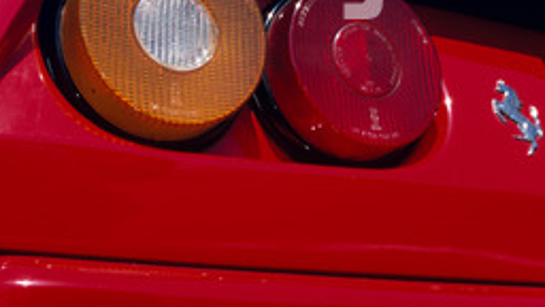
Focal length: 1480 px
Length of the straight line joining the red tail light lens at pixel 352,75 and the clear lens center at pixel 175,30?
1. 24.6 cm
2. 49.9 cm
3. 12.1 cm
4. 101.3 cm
3. 12.1 cm
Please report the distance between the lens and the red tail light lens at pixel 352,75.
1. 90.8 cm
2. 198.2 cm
1. 90.8 cm
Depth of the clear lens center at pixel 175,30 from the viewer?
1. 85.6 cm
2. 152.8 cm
1. 85.6 cm
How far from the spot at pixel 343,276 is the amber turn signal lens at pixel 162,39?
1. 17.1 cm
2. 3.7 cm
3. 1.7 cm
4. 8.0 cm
1. 17.1 cm
